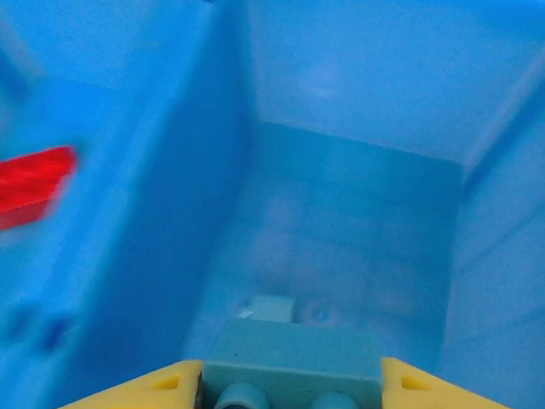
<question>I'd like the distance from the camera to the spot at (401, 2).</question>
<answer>18.7 centimetres</answer>
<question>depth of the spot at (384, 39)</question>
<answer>20.4 centimetres</answer>
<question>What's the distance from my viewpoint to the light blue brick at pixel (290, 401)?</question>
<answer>7.4 centimetres</answer>
